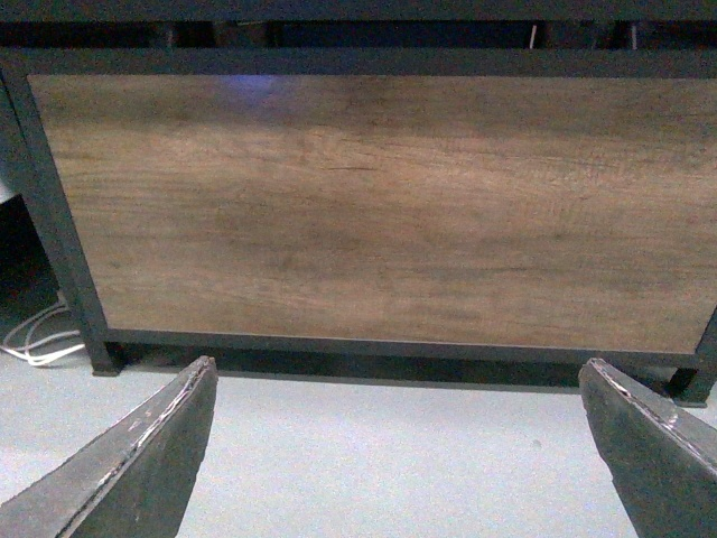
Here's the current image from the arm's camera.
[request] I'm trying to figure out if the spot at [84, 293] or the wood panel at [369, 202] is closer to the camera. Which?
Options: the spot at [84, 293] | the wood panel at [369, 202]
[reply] the wood panel at [369, 202]
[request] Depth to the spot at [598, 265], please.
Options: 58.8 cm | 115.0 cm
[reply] 58.8 cm
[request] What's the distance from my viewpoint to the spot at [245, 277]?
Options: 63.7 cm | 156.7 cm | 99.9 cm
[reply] 63.7 cm
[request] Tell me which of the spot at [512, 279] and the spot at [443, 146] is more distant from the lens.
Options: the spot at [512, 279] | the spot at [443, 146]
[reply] the spot at [512, 279]
